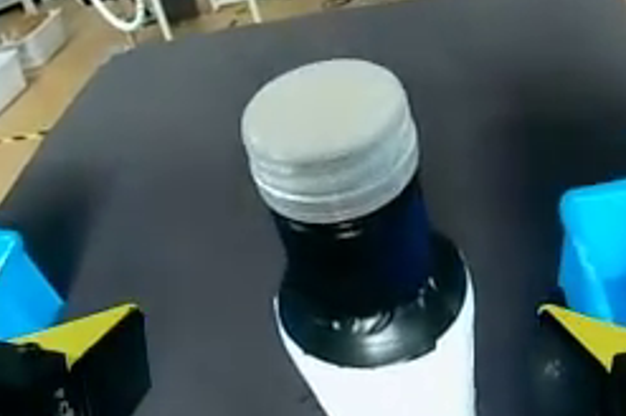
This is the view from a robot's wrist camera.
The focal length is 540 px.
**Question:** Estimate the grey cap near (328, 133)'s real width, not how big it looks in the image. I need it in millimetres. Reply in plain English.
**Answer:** The true width of the grey cap near (328, 133) is 37 mm.

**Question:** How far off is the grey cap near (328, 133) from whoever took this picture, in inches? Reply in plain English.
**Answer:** The grey cap near (328, 133) lies at roughly 4.5 in from the camera.

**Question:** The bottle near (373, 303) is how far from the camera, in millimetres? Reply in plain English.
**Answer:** In camera coordinates, the bottle near (373, 303) has a depth of 137 mm.

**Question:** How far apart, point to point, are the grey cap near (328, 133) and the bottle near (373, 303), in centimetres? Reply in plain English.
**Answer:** The direct distance between the grey cap near (328, 133) and the bottle near (373, 303) works out to 5.1 cm.

